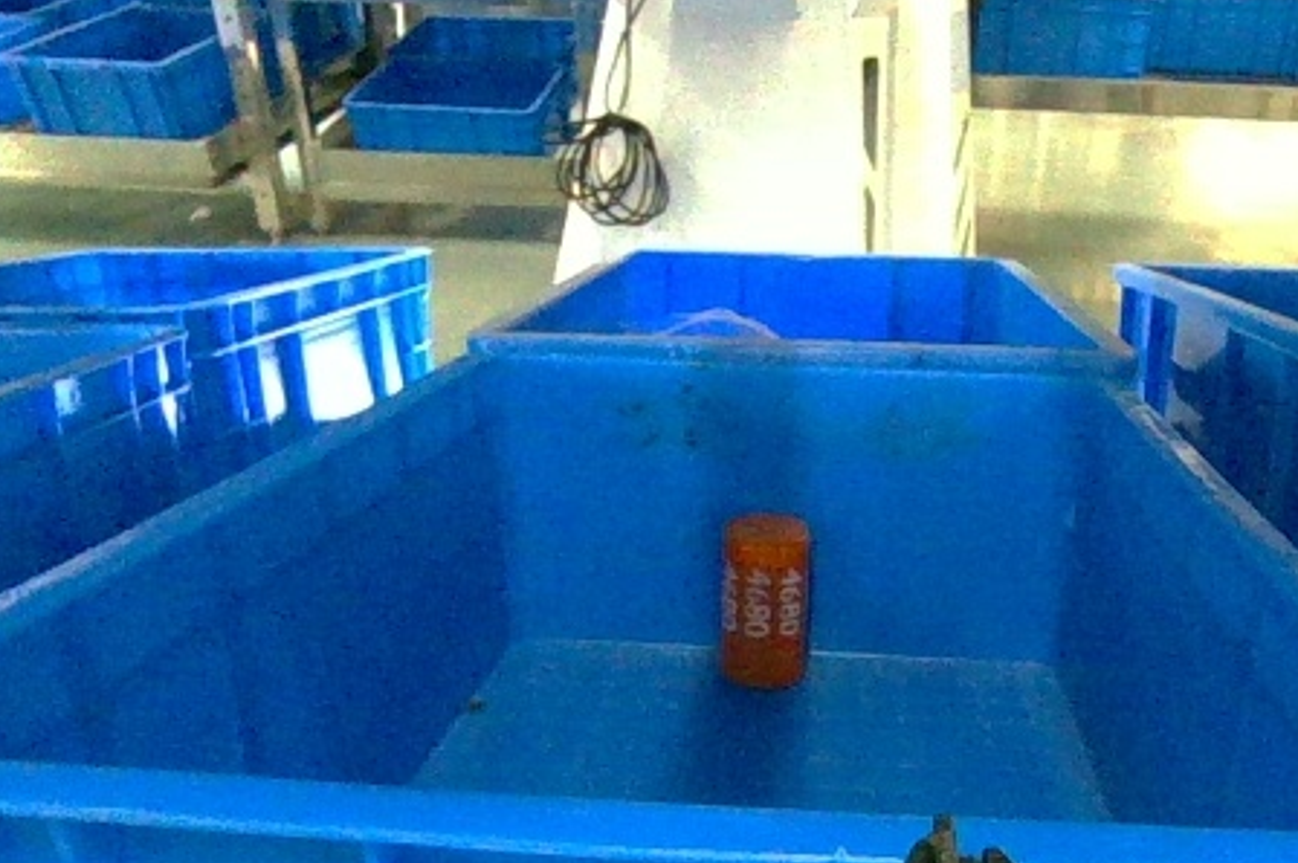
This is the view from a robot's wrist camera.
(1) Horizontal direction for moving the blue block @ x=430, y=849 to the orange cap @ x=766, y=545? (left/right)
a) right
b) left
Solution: a) right
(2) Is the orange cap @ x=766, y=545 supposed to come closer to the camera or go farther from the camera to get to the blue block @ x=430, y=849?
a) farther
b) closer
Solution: b) closer
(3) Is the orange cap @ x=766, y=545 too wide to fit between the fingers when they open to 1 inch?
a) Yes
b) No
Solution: a) Yes
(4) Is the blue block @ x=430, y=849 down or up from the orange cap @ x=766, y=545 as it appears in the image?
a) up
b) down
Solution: b) down
